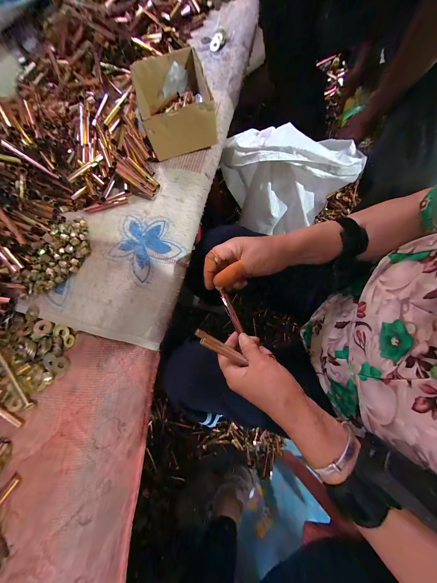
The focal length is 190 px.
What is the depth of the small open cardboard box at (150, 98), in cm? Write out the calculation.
Edges: (161, 55), (189, 153)
Actual size ≈ 20.7 cm
Size in the image = √((189 - 161)² + (153 - 55)²) = 102 px
Distance = focal length × actual size / size in the image = 190 × 20.7 / 102 = 38.6 cm
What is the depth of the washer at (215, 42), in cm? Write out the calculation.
Edges: (220, 32), (212, 52)
Actual size ≈ 5.3 cm
Size in the image = √((220 - 212)² + (52 - 32)²) = 22 px
Distance = focal length × actual size / size in the image = 190 × 5.3 / 22 = 45.8 cm
